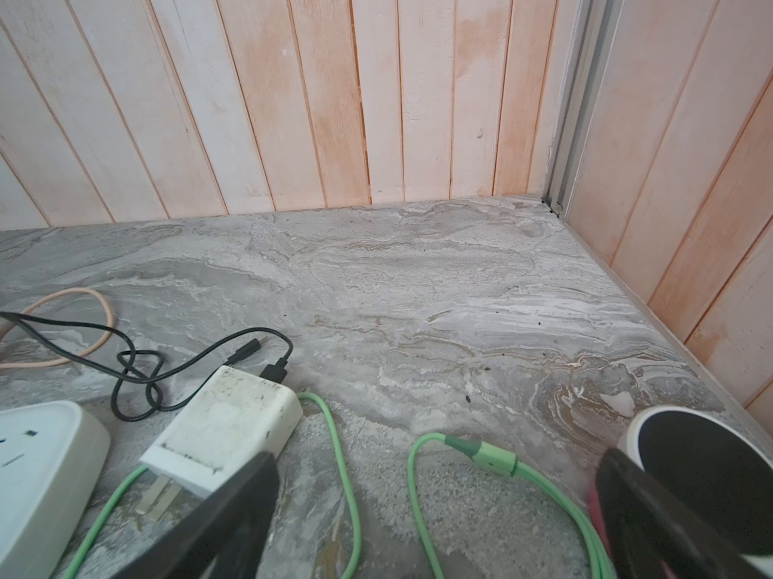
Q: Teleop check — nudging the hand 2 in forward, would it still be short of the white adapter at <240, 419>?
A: yes
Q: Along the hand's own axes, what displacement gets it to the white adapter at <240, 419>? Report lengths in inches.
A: 4.1 left; 2.1 down; 2.6 forward
